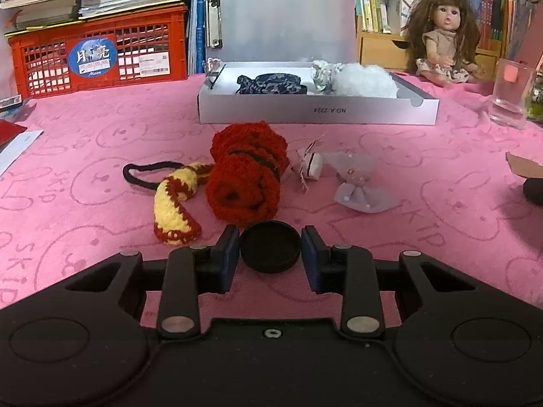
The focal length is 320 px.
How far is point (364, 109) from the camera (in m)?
0.364
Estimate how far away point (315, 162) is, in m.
0.240
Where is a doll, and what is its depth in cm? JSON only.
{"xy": [444, 37], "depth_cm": 61.8}
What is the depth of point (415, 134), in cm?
35.3
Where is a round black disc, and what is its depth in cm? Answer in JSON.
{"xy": [270, 245], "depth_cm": 16.4}
